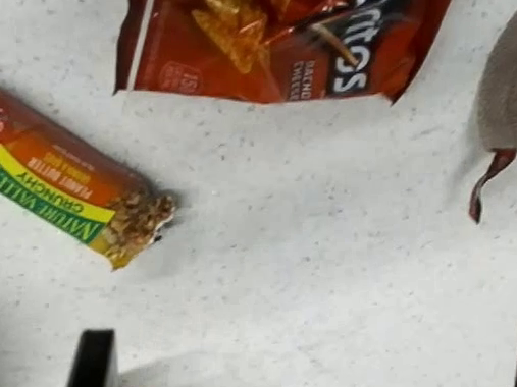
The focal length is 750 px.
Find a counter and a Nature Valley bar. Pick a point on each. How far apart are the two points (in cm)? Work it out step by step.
Counter: at (324, 249), depth ≈ 43.1 cm
Nature Valley bar: at (54, 179), depth ≈ 35.7 cm
Offset in the image plane ≈ 14.7 cm
Depth offset = 43.1 − 35.7 = 7.4 cm
Straight-line distance = √(offset in the image plane² + depth offset²) = √(14.7² + 7.4²) = 16.5 cm
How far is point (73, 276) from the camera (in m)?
0.421
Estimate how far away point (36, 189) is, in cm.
35.9
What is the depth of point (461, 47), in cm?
37.7
